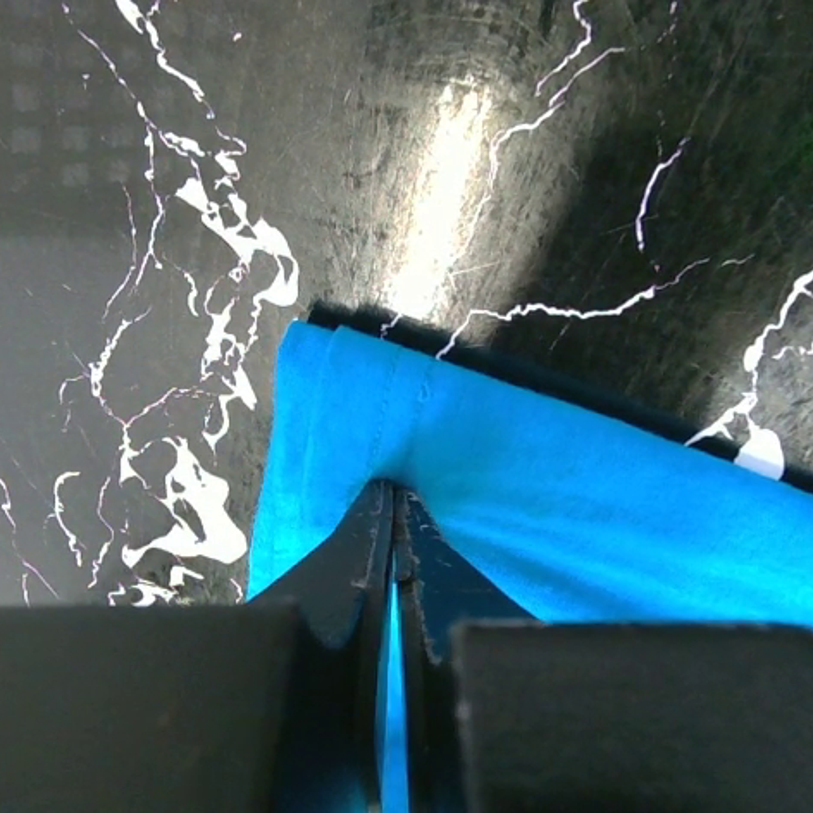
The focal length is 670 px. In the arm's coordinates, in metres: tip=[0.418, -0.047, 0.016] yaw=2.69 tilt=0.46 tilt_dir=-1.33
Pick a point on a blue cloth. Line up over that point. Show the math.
Blue cloth: pixel (595, 517)
Spot straight below the gripper: (401, 494)
Offset right in the picture: about 0.043 m
Offset up in the picture: about 0.008 m (as if seen from straight overhead; perspective puts the point's pixel below the landing spot)
Picture right, in the arm's axes = (cos(yaw), sin(yaw)) = (cos(2.69), sin(2.69)) = (-0.900, 0.436)
Picture up, in the arm's axes = (-sin(yaw), cos(yaw)) = (-0.436, -0.900)
Move = offset right * picture right + offset up * picture up = 0.043 * (-0.900, 0.436) + 0.008 * (-0.436, -0.900) = (-0.042, 0.012) m
New position = tip + move = (0.418, -0.047) + (-0.042, 0.012) = (0.376, -0.035) m
Distance to move = sqrt((-0.042)^2 + 0.012^2) = 0.044 m
Lined up to begin with (within 0.02 m)? 0.044 >= 0.02, so no
